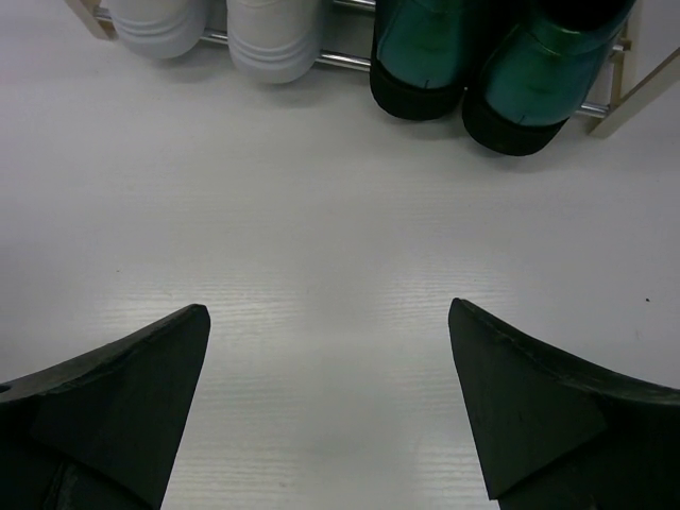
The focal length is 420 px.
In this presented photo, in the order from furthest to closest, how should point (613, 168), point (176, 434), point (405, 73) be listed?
point (613, 168), point (405, 73), point (176, 434)

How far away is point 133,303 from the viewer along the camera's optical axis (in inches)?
13.11

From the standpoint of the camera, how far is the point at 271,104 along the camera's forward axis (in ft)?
1.194

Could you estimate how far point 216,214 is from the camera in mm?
346

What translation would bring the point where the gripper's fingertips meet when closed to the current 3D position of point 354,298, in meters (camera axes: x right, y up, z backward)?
(0.015, -0.012, -0.180)

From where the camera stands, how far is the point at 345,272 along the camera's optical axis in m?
0.334

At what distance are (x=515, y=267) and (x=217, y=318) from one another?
23.9 centimetres

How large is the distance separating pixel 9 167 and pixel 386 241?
0.331 m

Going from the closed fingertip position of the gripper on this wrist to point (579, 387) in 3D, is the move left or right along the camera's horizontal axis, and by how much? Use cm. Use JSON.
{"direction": "right", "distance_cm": 4.7}

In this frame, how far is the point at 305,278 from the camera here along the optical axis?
1.094ft

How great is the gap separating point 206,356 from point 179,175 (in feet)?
0.499

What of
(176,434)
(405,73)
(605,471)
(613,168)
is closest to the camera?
(605,471)

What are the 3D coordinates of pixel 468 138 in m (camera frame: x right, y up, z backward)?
(0.106, 0.101, -0.353)

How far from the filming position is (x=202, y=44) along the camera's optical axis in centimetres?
37.8

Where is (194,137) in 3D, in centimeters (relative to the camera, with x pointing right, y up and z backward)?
(-12.7, 10.4, -36.0)

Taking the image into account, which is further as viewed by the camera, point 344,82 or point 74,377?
point 344,82

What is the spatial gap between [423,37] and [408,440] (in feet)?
0.898

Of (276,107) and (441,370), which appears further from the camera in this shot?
(276,107)

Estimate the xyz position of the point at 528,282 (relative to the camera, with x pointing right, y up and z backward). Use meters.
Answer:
(0.146, -0.019, -0.328)

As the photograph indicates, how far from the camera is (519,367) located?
0.298ft

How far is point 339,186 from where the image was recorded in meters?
0.348

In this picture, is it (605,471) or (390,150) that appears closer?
(605,471)

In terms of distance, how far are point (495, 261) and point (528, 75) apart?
5.49 inches

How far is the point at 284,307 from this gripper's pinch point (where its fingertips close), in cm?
18.6

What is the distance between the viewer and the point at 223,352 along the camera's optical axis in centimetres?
32.4

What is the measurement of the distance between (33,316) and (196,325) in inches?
11.10

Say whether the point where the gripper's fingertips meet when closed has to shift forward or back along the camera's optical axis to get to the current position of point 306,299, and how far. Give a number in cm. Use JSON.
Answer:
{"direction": "forward", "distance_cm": 18.1}
